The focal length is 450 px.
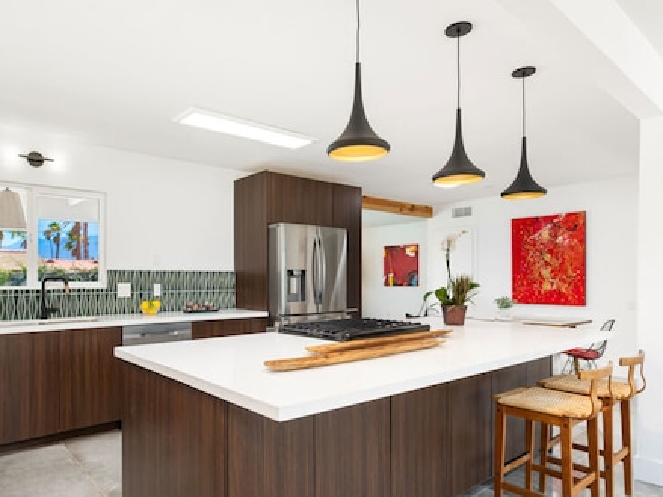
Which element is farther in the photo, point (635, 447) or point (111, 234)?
point (111, 234)

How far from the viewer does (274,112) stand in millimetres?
3443

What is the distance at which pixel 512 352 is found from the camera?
7.05 ft

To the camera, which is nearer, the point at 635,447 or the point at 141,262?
the point at 635,447

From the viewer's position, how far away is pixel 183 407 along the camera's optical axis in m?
1.64

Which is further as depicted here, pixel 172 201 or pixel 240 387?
pixel 172 201

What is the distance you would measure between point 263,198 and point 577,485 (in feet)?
12.0

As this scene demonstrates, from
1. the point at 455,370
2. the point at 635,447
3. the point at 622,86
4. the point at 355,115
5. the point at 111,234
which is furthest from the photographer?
the point at 111,234

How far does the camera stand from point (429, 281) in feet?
26.6

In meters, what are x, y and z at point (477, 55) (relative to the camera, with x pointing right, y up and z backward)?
(0.81, 1.08, -2.70)

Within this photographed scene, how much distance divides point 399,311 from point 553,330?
6096mm

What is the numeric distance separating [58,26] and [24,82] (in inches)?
32.8

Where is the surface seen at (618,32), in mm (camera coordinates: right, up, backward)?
(1337, 1013, -2343)

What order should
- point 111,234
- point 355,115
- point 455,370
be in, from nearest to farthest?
point 455,370, point 355,115, point 111,234

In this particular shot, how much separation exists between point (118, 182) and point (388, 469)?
3.64 metres

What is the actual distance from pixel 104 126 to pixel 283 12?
85.9 inches

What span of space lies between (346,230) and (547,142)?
2.28 metres

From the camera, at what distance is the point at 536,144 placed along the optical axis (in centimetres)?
453

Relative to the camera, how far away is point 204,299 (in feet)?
15.9

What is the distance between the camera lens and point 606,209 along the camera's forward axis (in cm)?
614

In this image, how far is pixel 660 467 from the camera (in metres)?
2.91

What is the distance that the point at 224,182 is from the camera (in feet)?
16.8

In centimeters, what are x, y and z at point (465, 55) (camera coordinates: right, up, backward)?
(74, 108, -269)
